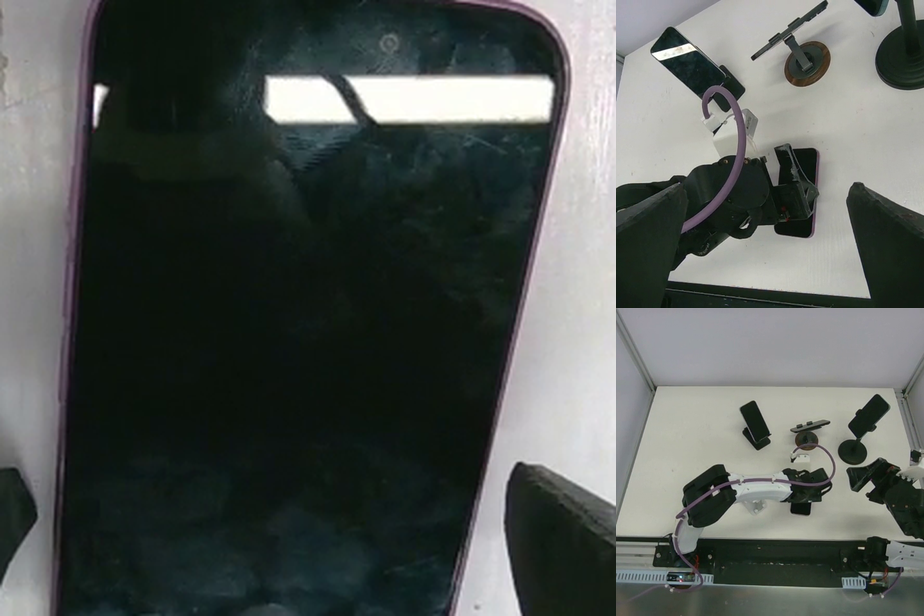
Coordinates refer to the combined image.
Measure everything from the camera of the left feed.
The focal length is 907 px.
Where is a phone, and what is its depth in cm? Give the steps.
Position in the image: (304, 390)
Edge pixels: (62, 371), (499, 411)
Size in pixels = sqrt((499 - 62)**2 + (411 - 371)**2) = 439 px
Actual size ~ 7.3 cm
Distance from the camera = focal length * actual size / size in pixels = 907 * 7.3 / 439 = 15.1 cm
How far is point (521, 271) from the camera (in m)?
0.145
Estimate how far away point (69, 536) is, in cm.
15.2
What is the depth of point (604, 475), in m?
0.168
